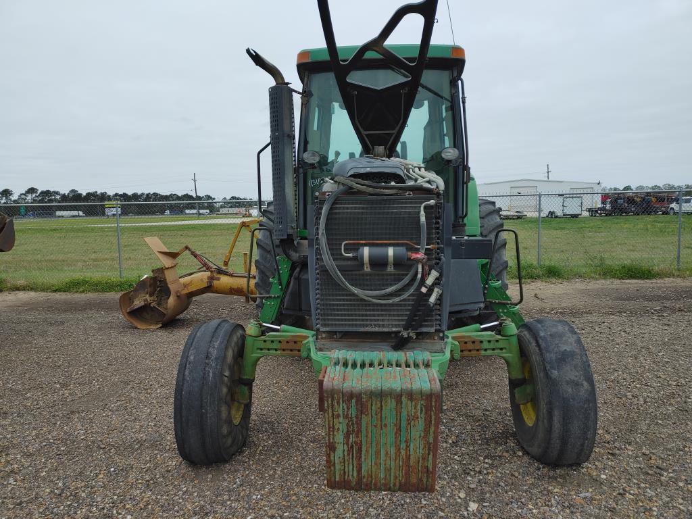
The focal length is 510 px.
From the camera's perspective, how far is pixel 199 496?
9.12 ft

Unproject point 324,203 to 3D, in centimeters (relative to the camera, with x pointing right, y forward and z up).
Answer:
(-12, 285, 31)

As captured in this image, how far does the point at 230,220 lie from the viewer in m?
12.5

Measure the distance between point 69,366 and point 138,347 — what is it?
0.80 meters

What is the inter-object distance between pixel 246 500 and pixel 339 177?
6.04 ft

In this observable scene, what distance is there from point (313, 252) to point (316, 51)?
2.15m

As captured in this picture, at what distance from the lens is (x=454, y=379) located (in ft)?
15.1

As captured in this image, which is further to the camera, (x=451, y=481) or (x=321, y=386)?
(x=451, y=481)

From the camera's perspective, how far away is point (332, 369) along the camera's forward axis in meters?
2.50

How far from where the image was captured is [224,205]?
11.0 m

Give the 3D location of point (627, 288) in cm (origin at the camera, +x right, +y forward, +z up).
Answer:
(481, 865, -49)

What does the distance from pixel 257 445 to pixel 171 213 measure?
33.2ft

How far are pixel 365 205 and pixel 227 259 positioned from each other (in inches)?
171

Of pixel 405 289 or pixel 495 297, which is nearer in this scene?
pixel 405 289

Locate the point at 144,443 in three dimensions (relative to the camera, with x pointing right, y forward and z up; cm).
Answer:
(-136, 342, -124)

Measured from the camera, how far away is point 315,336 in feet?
9.98

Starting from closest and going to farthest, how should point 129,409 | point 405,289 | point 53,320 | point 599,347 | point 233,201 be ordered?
point 405,289 → point 129,409 → point 599,347 → point 53,320 → point 233,201

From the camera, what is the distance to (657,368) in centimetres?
469

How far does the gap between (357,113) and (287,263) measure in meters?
1.48

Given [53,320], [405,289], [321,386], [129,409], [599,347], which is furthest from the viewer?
[53,320]

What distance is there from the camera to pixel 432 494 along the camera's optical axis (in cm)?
276

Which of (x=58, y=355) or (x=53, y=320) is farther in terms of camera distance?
(x=53, y=320)

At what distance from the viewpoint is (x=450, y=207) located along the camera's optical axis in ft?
9.81
